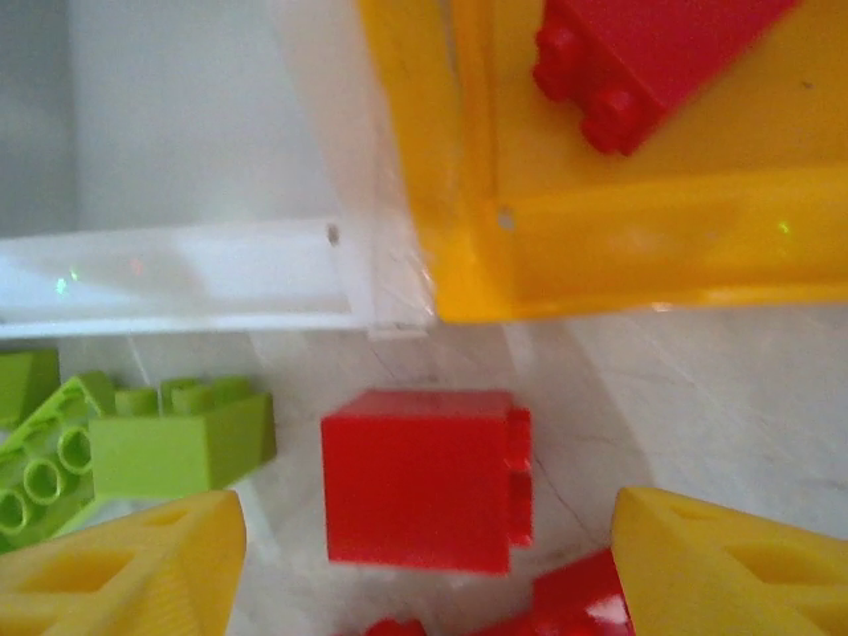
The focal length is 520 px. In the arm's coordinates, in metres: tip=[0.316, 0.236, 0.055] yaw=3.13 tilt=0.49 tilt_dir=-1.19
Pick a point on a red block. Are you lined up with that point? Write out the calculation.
Red block: at (428, 486)
Where the gripper would land: (437, 494)
Error right in the picture: about -0.002 m
Error up in the picture: about 0.001 m
Picture right, in the arm's axes = (cos(yaw), sin(yaw)) = (cos(3.13), sin(3.13)) = (-1.000, 0.012)
Picture up, in the arm's axes = (-sin(yaw), cos(yaw)) = (-0.012, -1.000)
Move = error right * picture right + error up * picture up = -0.002 * (-1.000, 0.012) + 0.001 * (-0.012, -1.000) = (0.002, -0.001) m
New position = tip + move = (0.316, 0.236) + (0.002, -0.001) = (0.318, 0.235) m
Length of the move = sqrt(0.002^2 + (-0.001)^2) = 0.002 m
Lined up (within 0.02 m)? 0.002 < 0.02, so yes
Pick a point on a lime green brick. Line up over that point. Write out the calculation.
Lime green brick: at (199, 443)
Where the gripper would land: (437, 494)
Error right in the picture: about -0.054 m
Error up in the picture: about 0.008 m
Picture right, in the arm's axes = (cos(yaw), sin(yaw)) = (cos(3.13), sin(3.13)) = (-1.000, 0.012)
Picture up, in the arm's axes = (-sin(yaw), cos(yaw)) = (-0.012, -1.000)
Move = error right * picture right + error up * picture up = -0.054 * (-1.000, 0.012) + 0.008 * (-0.012, -1.000) = (0.054, -0.009) m
New position = tip + move = (0.316, 0.236) + (0.054, -0.009) = (0.370, 0.227) m
Length of the move = sqrt(0.054^2 + (-0.009)^2) = 0.055 m
Lined up before moving (within 0.02 m)? 0.055 >= 0.02, so no
